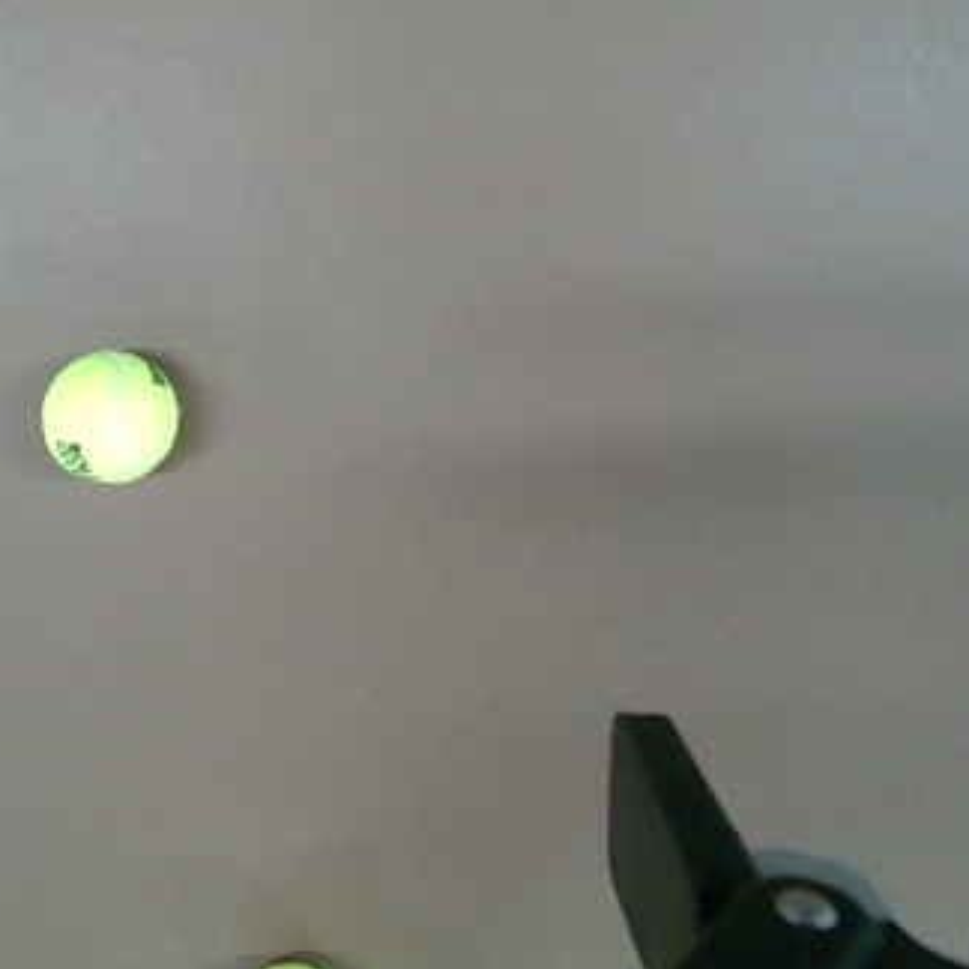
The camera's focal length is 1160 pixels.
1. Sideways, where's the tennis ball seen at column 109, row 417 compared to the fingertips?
left: 10.6cm
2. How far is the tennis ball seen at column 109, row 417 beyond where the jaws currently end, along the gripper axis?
41.4cm
